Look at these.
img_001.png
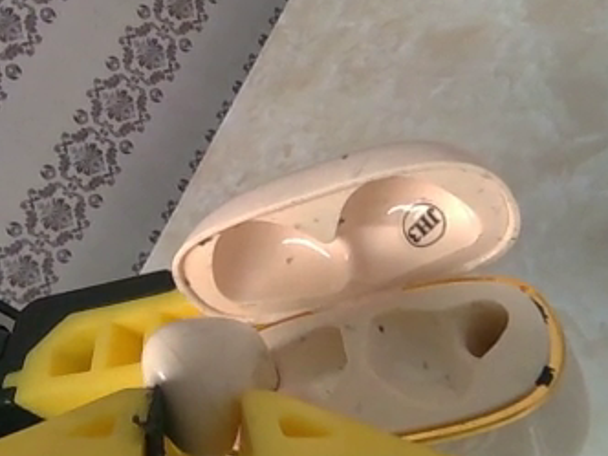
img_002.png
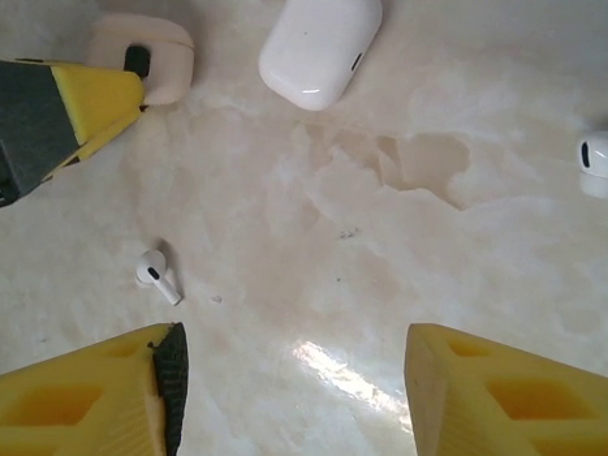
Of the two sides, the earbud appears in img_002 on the right.
